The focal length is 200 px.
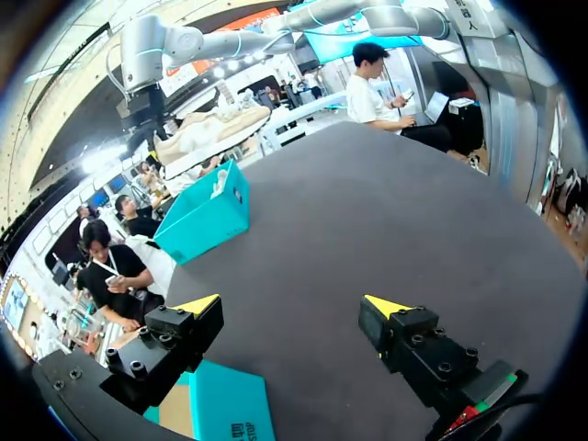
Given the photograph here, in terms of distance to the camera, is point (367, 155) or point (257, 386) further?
point (367, 155)

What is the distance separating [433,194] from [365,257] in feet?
0.750

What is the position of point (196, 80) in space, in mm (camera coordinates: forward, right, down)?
(4271, -3001, -4528)

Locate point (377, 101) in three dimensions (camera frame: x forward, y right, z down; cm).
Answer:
(103.3, 57.7, -83.8)

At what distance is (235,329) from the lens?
0.325 metres

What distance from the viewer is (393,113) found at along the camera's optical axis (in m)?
1.101

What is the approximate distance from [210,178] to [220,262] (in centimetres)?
46.3

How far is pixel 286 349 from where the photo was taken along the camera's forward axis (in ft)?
0.859

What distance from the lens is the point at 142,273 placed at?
100.0cm

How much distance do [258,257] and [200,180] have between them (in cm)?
55.5

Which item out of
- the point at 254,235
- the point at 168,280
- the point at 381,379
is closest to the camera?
the point at 381,379

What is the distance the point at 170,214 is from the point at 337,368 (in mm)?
736

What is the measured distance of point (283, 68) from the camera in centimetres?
448.5

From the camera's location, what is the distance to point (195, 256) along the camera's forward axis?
58.1 centimetres

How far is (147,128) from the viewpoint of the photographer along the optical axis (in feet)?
0.998

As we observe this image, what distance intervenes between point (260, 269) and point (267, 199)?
0.965 feet

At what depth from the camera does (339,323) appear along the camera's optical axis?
0.859 feet

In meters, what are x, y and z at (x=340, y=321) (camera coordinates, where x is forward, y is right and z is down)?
(0.264, 0.074, 0.146)

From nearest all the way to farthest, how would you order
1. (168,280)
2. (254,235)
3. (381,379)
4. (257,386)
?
(381,379) < (257,386) < (254,235) < (168,280)

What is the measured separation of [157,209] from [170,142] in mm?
2201

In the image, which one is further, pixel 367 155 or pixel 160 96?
pixel 367 155

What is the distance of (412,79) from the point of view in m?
1.219

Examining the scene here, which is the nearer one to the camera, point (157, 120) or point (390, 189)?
point (157, 120)
